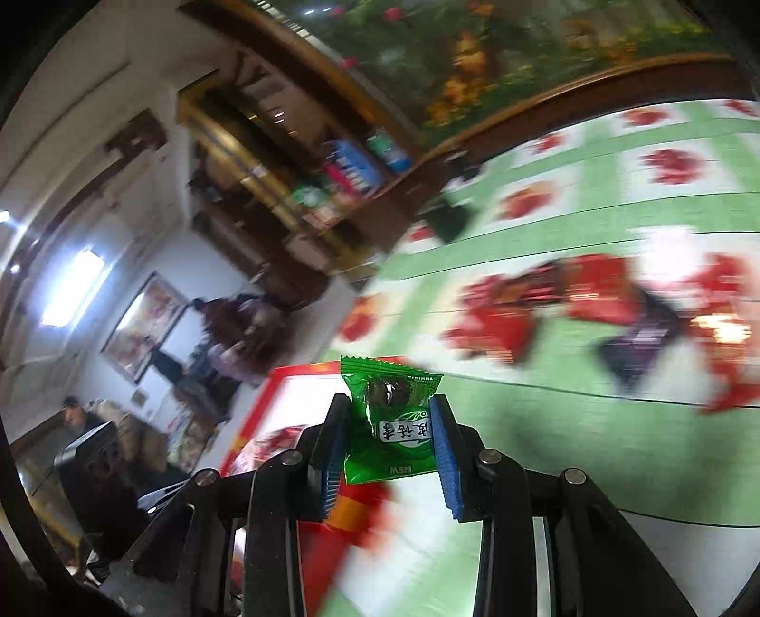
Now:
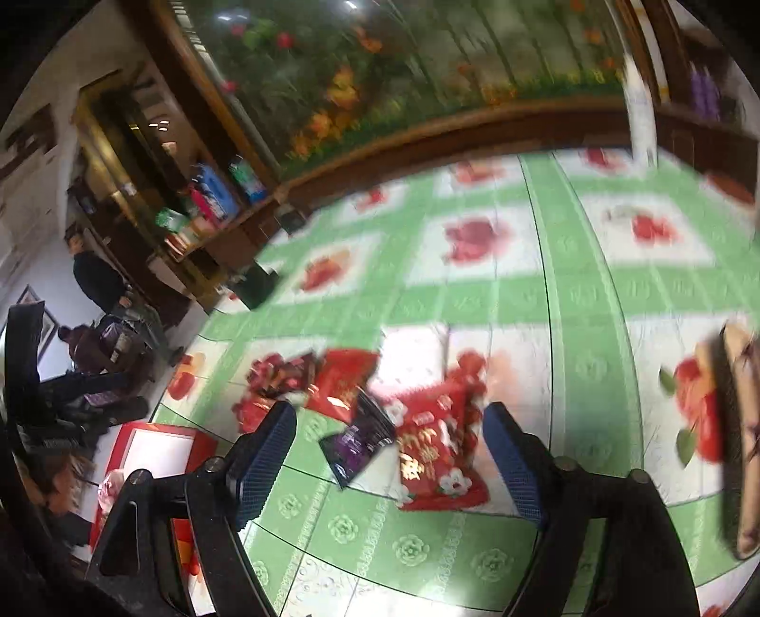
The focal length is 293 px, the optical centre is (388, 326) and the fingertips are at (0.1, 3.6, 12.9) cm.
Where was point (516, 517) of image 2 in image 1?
out of view
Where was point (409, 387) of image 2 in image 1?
[688, 276]
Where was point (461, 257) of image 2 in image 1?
[670, 178]
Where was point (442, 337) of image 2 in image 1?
[691, 239]
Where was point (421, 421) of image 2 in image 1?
[727, 299]
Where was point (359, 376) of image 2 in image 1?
[626, 275]
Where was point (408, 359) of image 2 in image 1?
[673, 255]
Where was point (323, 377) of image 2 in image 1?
[584, 280]
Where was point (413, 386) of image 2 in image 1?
[691, 275]
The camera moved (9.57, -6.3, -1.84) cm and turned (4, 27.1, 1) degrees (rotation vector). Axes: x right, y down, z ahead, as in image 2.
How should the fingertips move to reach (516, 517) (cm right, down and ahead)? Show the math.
Match in image 1: out of view, so can't triangulate
Depth: about 12.4 cm
Right of the camera: about 7.0 cm
Down from the camera: about 10.4 cm
From the fingertips = (right, down, depth) - fingertips = (7.0, 10.4, 12.4) - (0.1, 3.6, 12.9) = (6.9, 6.8, -0.5) cm
Is that point where the fingertips would close? no
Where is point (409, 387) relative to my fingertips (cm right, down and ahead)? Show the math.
Match in image 1: (688, 276)
Lens distortion: too large to triangulate
Depth: about 20.0 cm
Right of the camera = (x - centre x) * depth / focal length = (409 - 388) * 20.0 / 293 = 1.4 cm
Down from the camera = (y - centre y) * depth / focal length = (387 - 326) * 20.0 / 293 = 4.2 cm
From the fingertips = (right, down, depth) - fingertips = (1.4, 4.2, 20.0) - (0.1, 3.6, 12.9) = (1.3, 0.6, 7.1) cm
Is that point where the fingertips would close? no
